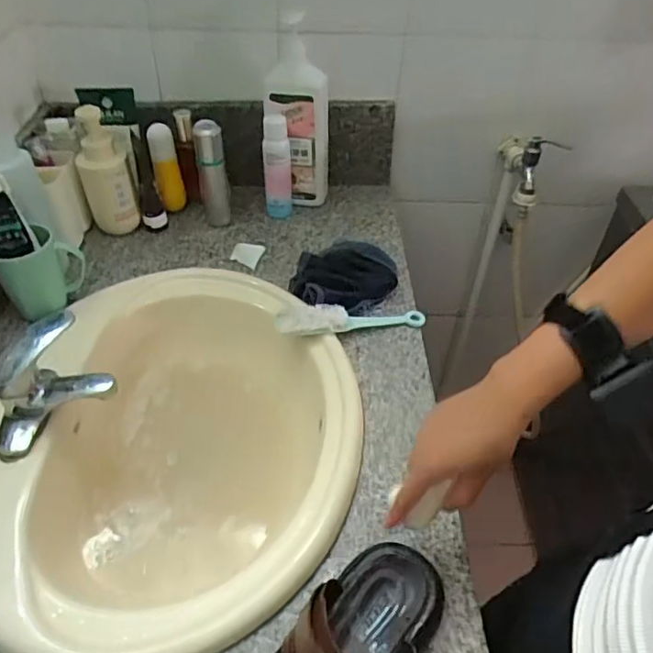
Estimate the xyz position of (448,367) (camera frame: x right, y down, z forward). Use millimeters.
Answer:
(291, 97, 1349)

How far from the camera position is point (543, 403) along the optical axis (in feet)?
1.44

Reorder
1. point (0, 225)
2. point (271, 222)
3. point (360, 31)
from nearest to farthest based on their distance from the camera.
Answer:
point (0, 225) < point (360, 31) < point (271, 222)

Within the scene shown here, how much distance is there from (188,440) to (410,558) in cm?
34.0

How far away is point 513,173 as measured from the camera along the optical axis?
103.2 centimetres

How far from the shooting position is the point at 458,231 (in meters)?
1.14

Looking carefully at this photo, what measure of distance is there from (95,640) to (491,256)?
980 mm

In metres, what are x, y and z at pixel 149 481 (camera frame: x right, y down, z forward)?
(-0.218, 0.190, 0.692)

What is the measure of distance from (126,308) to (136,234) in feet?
0.54

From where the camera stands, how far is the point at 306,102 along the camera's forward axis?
85.2 centimetres

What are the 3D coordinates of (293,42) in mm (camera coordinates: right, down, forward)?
(-49, -420, 841)

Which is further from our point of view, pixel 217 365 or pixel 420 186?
pixel 420 186

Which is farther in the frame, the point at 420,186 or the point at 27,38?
the point at 420,186

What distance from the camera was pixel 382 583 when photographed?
1.648ft

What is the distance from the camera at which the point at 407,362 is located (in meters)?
0.74

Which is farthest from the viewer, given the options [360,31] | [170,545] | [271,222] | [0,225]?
[271,222]

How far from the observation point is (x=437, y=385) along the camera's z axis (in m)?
1.35

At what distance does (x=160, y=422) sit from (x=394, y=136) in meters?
0.63

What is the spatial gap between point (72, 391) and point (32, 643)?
247 millimetres

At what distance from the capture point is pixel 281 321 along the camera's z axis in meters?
0.73

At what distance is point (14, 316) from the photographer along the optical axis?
0.78 m

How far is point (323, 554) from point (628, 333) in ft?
1.11

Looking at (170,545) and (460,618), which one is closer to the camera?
(460,618)
